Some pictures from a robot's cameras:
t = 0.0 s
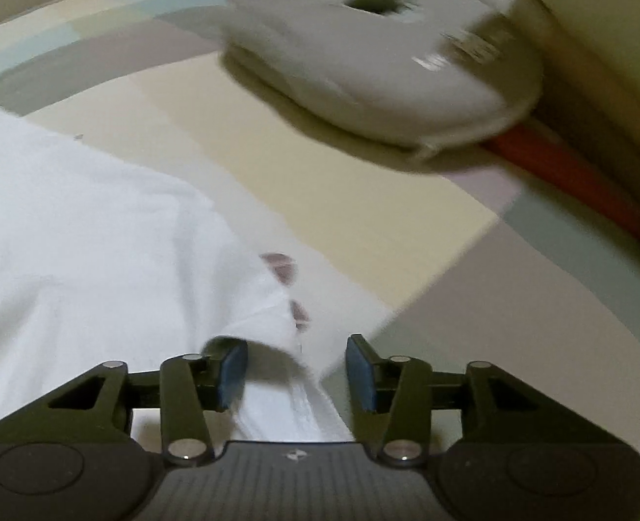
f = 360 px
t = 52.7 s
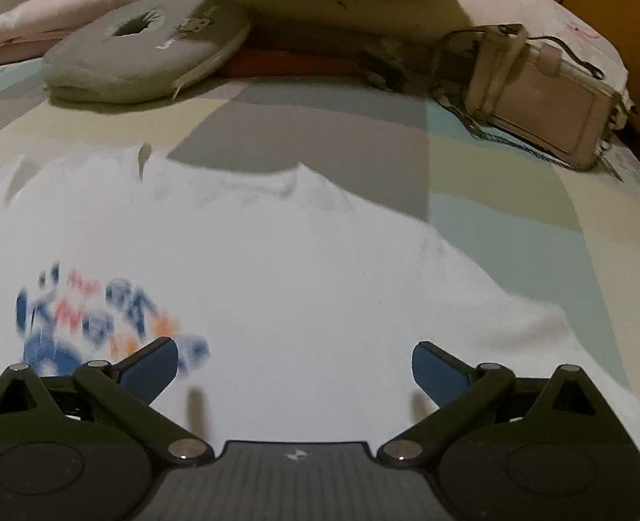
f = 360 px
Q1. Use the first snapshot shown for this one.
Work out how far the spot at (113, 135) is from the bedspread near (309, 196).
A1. 166 mm.

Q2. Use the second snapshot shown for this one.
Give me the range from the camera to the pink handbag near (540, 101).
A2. 388 mm.

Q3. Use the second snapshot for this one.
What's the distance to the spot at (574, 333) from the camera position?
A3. 204 mm.

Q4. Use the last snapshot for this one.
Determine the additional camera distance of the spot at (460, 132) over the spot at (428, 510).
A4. 363 mm.

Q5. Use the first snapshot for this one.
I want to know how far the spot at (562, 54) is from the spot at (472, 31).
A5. 115 mm.

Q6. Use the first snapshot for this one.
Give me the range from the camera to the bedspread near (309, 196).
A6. 226 mm.

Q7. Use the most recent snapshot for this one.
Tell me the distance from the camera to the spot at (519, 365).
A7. 186 mm.

